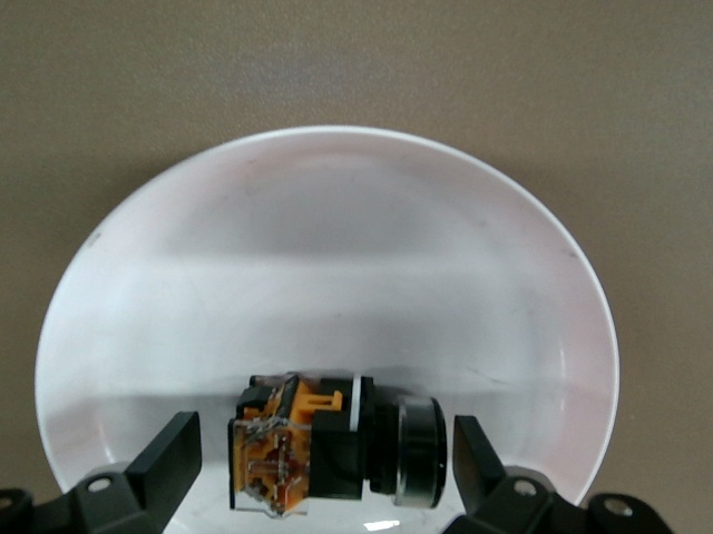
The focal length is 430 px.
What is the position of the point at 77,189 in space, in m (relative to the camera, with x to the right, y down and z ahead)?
(-0.088, -0.025, 0.133)

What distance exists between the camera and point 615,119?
13.7cm

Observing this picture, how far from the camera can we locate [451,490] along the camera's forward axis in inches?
6.67

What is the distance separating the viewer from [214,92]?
128mm

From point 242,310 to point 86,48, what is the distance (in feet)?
0.294

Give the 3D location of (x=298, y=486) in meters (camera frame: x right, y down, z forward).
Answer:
(-0.019, 0.068, 0.133)

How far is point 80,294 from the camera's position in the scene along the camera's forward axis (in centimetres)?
12.6

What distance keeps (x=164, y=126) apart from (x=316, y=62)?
5.0 centimetres

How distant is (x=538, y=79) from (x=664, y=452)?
0.156m

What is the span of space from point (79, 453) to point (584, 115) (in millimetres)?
197

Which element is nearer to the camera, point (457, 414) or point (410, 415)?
point (410, 415)

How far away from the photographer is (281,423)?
129 mm

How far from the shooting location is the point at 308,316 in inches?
5.75

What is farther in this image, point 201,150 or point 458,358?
point 458,358

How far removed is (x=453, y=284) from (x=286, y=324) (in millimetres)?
58

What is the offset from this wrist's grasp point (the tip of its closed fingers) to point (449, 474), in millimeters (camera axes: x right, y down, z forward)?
(46, 20, 3)

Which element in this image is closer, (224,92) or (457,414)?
(224,92)

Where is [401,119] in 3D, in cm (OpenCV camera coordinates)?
(1.3, -4.6, 13.3)

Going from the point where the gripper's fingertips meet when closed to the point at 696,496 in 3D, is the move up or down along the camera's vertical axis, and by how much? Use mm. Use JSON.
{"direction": "down", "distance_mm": 37}

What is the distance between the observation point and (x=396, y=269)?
0.469 feet

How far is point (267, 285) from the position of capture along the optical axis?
0.465ft

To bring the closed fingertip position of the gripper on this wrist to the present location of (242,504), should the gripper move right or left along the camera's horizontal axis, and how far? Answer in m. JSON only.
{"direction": "left", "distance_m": 0.026}

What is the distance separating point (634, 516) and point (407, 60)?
0.130 meters

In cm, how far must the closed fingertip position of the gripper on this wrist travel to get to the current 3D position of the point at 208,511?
5.8

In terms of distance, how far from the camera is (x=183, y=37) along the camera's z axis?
123 mm
